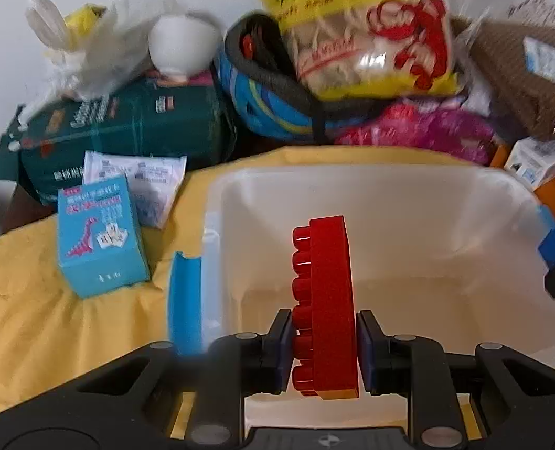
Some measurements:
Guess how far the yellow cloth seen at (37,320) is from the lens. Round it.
0.32 m
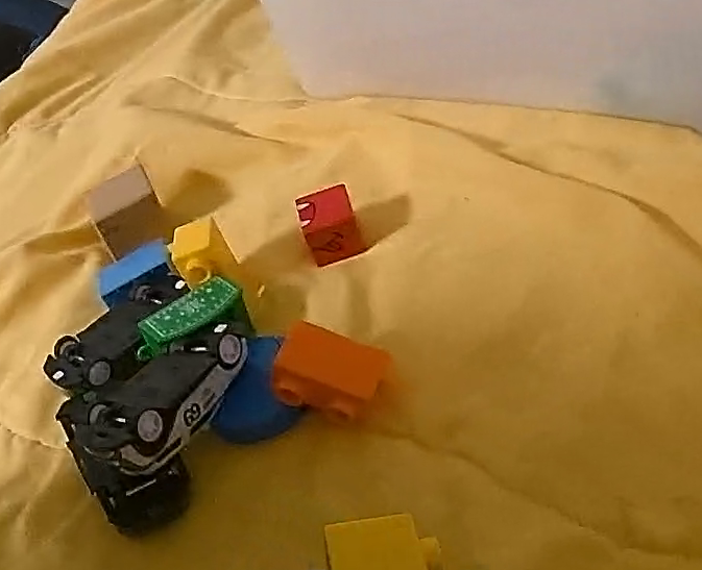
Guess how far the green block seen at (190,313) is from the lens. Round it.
0.26 m
